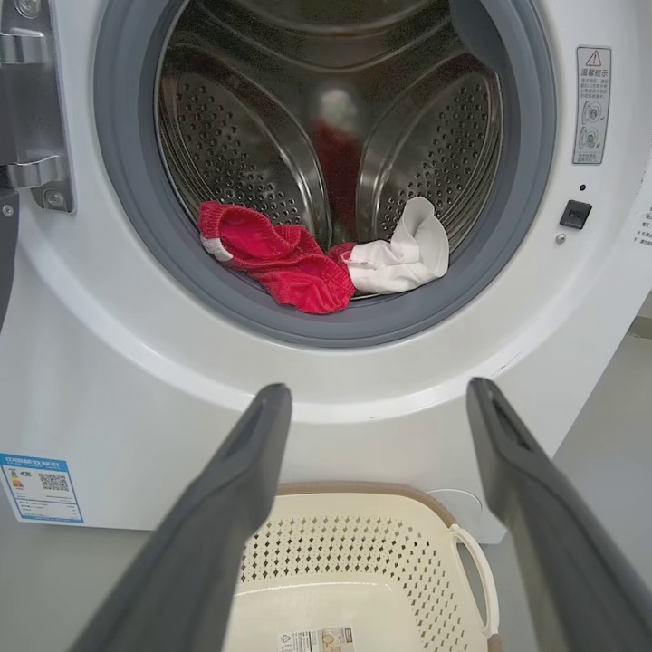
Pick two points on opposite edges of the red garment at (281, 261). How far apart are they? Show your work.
Actual size ≈ 14.1 cm
Edge pixels: (200, 232), (353, 287)
Size in pixels = √((353 - 200)² + (287 - 232)²) = 163 px
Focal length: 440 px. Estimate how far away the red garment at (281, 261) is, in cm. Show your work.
Distance from the camera = focal length × actual size / size in pixels = 440 × 14.1 / 163 = 38.1 cm
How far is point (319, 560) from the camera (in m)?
0.480
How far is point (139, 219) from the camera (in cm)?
30.9
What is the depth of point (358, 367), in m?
0.405
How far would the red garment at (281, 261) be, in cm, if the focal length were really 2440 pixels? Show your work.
Distance from the camera = focal length × actual size / size in pixels = 2440 × 14.1 / 163 = 211.1 cm
